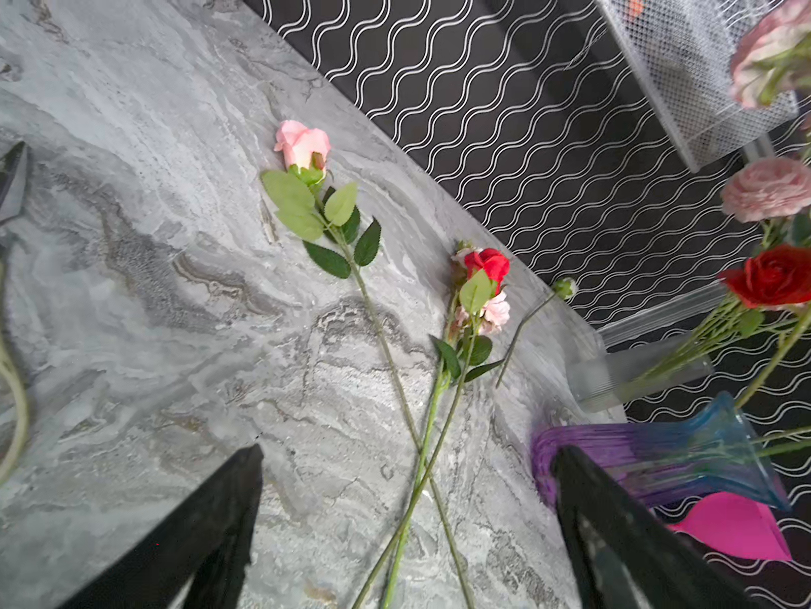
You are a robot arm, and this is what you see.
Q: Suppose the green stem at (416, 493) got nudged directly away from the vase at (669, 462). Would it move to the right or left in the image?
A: left
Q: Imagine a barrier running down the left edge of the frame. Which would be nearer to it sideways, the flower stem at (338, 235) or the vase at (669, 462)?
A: the flower stem
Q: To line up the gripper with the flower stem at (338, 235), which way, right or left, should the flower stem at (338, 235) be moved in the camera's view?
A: right
